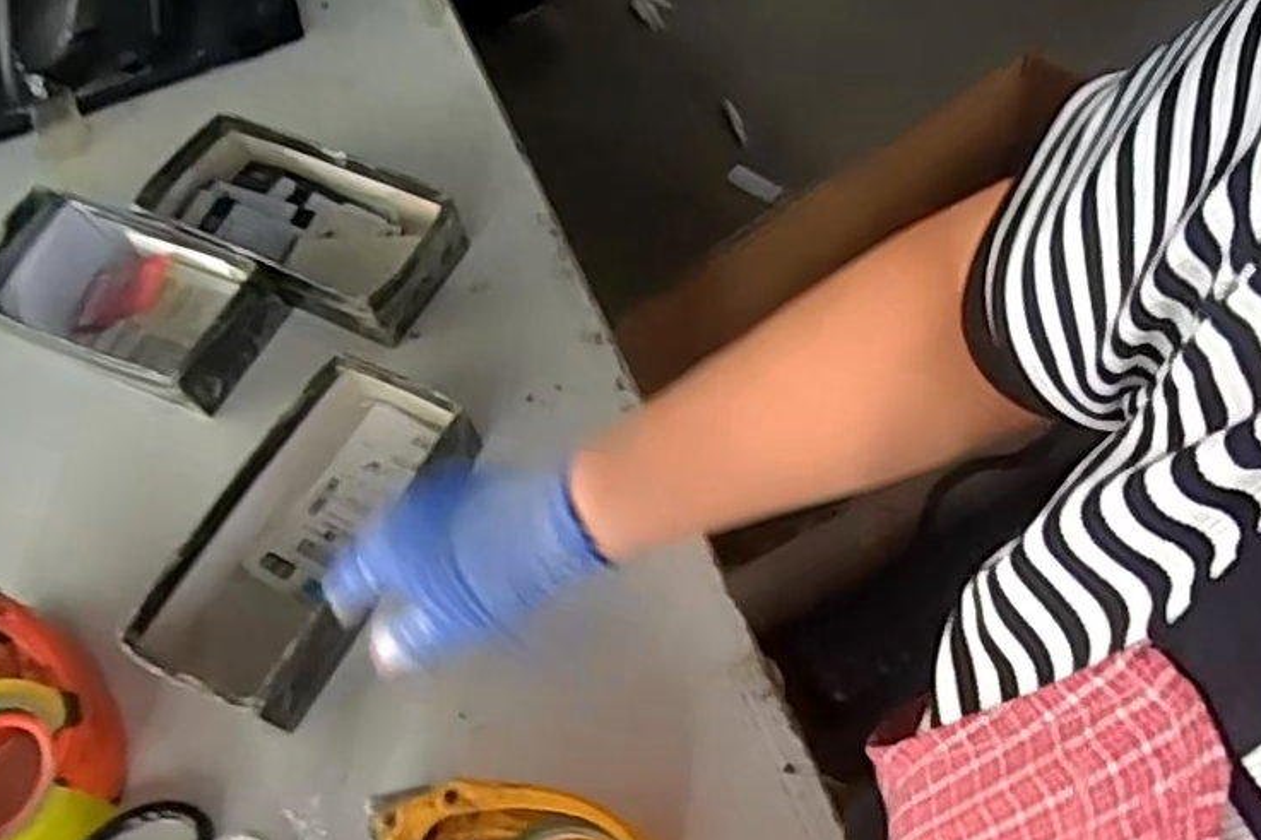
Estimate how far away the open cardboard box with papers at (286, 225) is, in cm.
75.7
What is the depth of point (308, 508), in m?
0.60
